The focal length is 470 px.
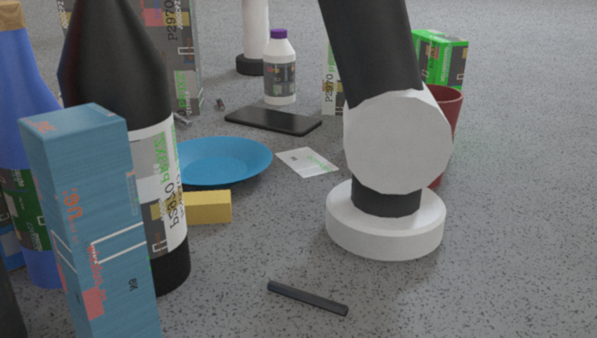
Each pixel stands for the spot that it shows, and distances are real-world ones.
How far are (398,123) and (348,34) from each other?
3.25 inches

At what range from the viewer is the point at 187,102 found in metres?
0.797

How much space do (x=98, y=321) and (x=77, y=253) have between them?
0.166 ft

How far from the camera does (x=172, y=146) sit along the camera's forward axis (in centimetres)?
36.7

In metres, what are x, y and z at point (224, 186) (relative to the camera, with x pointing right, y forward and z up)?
(-0.089, 0.569, -0.022)

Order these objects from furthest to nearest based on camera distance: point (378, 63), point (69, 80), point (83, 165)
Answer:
1. point (378, 63)
2. point (69, 80)
3. point (83, 165)

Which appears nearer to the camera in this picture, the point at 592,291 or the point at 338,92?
the point at 592,291

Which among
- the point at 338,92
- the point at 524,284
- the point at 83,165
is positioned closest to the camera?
the point at 83,165

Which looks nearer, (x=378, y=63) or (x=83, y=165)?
(x=83, y=165)

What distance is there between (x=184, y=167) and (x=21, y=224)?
9.85 inches

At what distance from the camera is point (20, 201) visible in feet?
1.206

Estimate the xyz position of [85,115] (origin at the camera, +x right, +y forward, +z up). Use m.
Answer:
(-0.117, 0.258, 0.030)

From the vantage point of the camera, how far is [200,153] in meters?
0.643

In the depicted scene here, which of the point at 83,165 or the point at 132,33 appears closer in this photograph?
the point at 83,165

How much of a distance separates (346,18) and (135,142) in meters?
0.187

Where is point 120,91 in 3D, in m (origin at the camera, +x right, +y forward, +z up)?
(-0.120, 0.317, 0.052)

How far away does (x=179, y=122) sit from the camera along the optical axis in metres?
0.764

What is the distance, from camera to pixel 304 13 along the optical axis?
1.948 metres

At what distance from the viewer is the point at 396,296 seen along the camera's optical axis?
398 millimetres

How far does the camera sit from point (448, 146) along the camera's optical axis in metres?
0.392

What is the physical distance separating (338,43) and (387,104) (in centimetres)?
6.5

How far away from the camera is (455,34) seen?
149.9 cm

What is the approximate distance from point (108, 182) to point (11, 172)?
0.151 m
